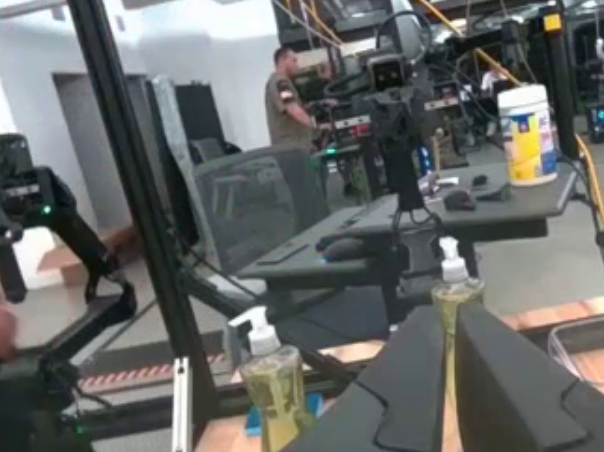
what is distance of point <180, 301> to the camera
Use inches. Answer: Point <180, 301> has a depth from the camera of 35.4 in.
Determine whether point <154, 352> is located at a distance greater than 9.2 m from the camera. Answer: no
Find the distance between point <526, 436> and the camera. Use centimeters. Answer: From the lens, point <526, 436> is about 6.2 cm away.
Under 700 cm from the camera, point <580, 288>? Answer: yes
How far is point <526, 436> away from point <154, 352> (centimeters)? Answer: The straight-line distance between point <526, 436> and point <154, 352> is 384.1 cm.
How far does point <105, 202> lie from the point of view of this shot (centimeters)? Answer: From the lens, point <105, 202> is about 629.0 cm away.
